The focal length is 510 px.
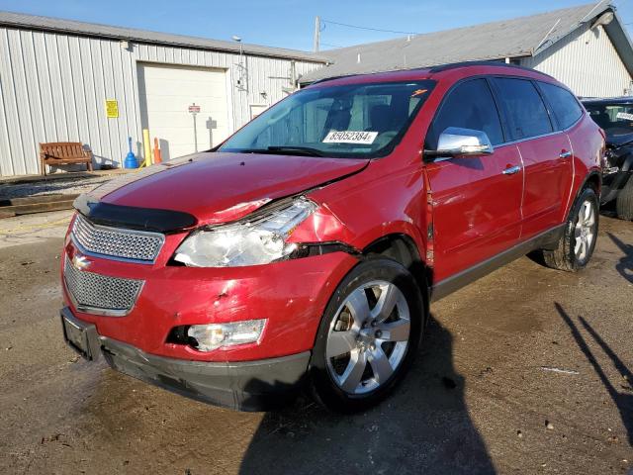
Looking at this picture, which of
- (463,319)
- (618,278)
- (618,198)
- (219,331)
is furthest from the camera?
(618,198)

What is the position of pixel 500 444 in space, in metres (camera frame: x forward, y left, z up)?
(2.43, -0.88, -0.99)

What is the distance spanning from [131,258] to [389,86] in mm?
2087

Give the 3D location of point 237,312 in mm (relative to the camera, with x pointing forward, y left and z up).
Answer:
(2111, 327, -311)

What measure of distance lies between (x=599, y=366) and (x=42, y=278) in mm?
4968

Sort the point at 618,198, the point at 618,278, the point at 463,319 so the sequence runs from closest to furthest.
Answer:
the point at 463,319 → the point at 618,278 → the point at 618,198

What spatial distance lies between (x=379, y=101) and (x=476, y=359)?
1.80m

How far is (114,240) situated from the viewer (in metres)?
2.39

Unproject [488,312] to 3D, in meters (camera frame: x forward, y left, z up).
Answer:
(4.11, -1.39, -0.60)

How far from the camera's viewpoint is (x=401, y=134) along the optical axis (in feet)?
9.80

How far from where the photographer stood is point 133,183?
9.20 ft

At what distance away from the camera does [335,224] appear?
2381 millimetres

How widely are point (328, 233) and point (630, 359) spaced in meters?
2.29

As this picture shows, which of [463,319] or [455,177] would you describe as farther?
[463,319]

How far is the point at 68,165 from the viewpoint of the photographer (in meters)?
15.8

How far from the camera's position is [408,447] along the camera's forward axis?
2.42 meters

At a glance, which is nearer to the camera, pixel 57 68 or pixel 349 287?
pixel 349 287

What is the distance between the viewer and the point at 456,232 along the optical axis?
319cm

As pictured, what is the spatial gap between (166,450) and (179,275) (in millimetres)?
927

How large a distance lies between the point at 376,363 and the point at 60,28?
1600 centimetres

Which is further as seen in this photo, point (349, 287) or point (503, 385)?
point (503, 385)

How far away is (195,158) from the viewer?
10.9 feet

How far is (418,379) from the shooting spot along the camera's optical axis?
304 centimetres
